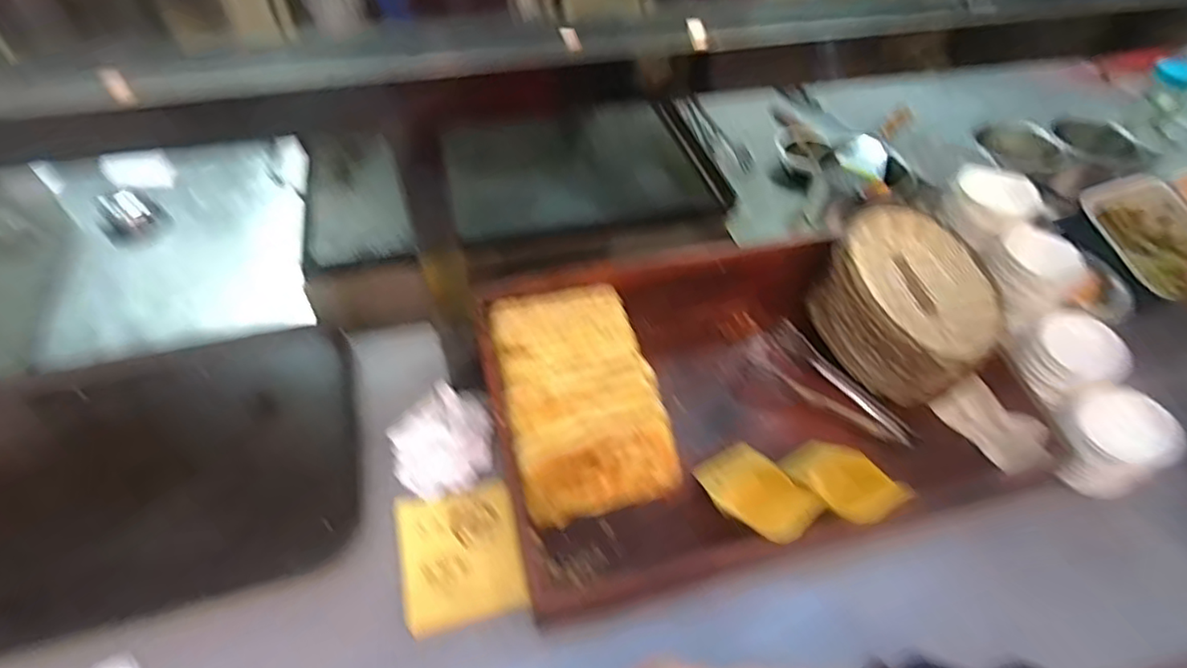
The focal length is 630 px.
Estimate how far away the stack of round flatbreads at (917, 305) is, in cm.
79.6
